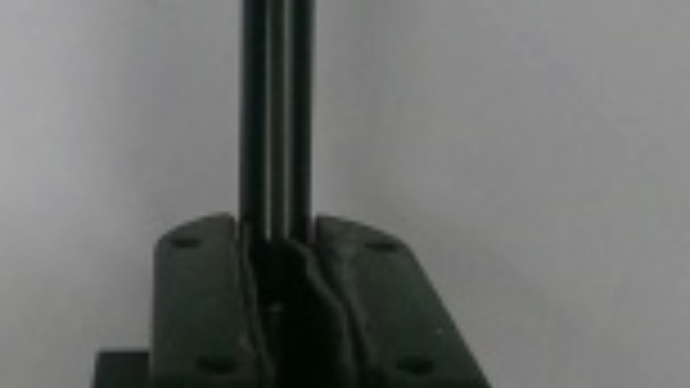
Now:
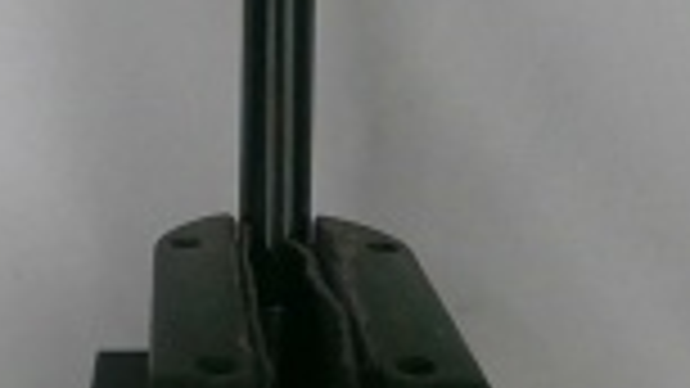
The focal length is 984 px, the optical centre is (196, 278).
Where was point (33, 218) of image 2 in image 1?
out of view
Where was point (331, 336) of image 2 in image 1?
on the gripper
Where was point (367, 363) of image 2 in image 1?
on the gripper
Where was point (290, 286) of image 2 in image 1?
on the gripper
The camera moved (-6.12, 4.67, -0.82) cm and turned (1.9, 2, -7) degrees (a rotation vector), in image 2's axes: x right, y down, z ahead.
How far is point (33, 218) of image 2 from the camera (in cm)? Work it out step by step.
Match in image 1: out of view, so can't triangulate
Depth ≈ 13.6 cm
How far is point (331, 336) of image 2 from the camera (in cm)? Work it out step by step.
Match in image 1: it moves with the camera, so can't triangulate
Depth ≈ 8.5 cm
